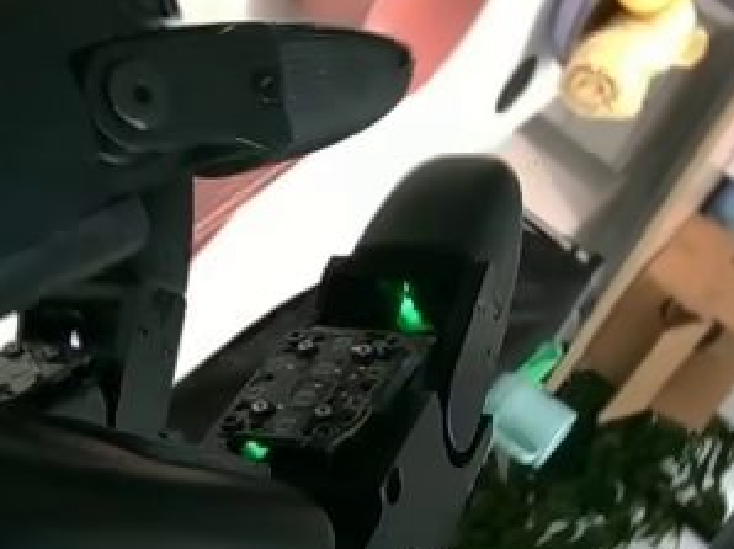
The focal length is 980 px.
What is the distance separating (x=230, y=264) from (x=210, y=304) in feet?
0.106

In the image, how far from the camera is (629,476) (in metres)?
3.607

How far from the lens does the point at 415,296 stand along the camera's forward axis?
130mm

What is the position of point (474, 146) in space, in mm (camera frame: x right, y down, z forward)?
(92, -110, 839)

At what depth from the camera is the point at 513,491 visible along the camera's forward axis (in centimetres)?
350.2

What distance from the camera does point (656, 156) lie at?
1895 millimetres

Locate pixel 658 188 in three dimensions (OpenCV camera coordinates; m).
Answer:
(0.568, -0.168, 1.896)

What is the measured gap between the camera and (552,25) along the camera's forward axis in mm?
777

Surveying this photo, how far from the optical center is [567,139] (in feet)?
6.420

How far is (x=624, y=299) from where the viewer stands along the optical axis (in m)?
2.001

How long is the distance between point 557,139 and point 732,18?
0.396m

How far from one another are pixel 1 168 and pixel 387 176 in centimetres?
66.3

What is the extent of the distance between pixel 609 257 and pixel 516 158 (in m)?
0.267

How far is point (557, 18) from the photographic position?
760mm

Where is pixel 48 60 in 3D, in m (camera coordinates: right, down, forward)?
(-0.027, -0.018, 0.082)

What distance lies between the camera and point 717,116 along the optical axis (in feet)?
6.002

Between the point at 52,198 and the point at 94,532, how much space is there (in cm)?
3.0
